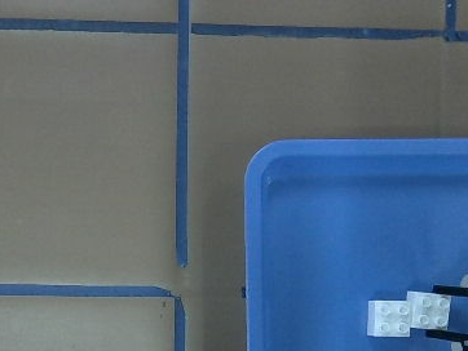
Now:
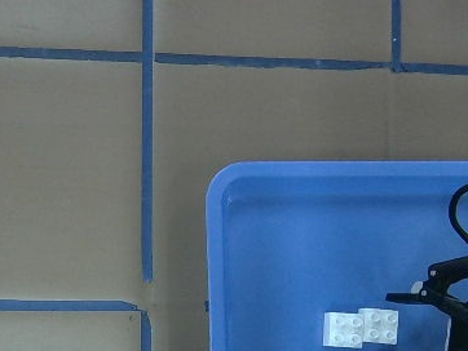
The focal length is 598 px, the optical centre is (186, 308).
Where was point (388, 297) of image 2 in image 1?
[436, 289]
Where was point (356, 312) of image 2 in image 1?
[403, 299]
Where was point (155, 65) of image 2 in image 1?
[192, 36]
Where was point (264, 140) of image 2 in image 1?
[306, 116]
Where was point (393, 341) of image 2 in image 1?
[444, 327]
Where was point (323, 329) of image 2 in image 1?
[368, 318]
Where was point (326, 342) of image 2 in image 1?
[370, 332]
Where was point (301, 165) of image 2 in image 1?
[347, 143]
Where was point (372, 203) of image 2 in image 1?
[422, 183]
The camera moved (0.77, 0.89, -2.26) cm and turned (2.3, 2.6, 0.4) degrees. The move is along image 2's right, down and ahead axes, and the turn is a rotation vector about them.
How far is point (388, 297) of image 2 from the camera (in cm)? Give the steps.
Same point in image 1: (436, 289)
Lens distortion: small
Corrected for the turn = (436, 289) rotated by (-2.3, -2.6, -0.4) degrees = (405, 312)
Disparity in x = 405 - 388 = 17 px
Pixels from centre = 405 - 186 = 219 px
Depth = (focal length × move right - pixels from centre × move ahead) / disparity = (598 × 0.77 - 219 × (-2.26)) / 17 = (460.46 - (-494.94)) / 17 = 955.4 / 17 = 56.2 cm
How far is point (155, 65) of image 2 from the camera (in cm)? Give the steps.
Same point in image 1: (192, 36)
Lens distortion: small
Corrected for the turn = (192, 36) rotated by (-2.3, -2.6, -0.4) degrees = (163, 64)
Disparity in x = 163 - 155 = 8 px, too small to triangulate
Estimated depth ≈ 57.6 cm
